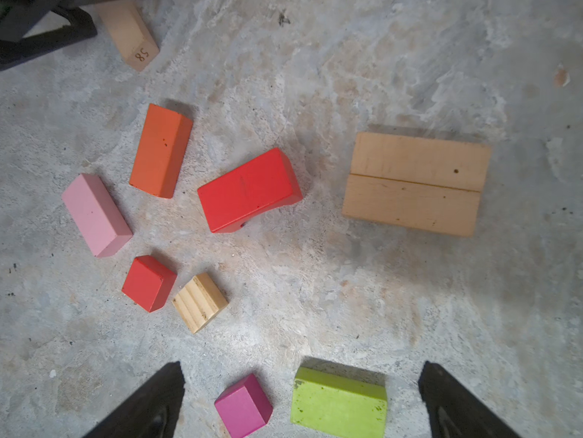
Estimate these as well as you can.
What is the distance between the camera and the surface at (240, 47)? Measure in centimeters.
Roughly 19.6 centimeters
What is the distance between the camera and the surface at (131, 324)? Measure in centimeters.
Roughly 21.5 centimeters
What is the distance between the camera and the surface at (410, 406)? Measure in centimeters.
Roughly 15.8 centimeters
What is the distance between the camera and the surface at (512, 405)? Measure in centimeters.
Roughly 14.2 centimeters
What is the distance between the camera and the surface at (339, 268)? Measure in centimeters.
Roughly 17.2 centimeters
What is the distance between the camera and the surface at (55, 108)? Measure in centimeters.
Roughly 24.2 centimeters
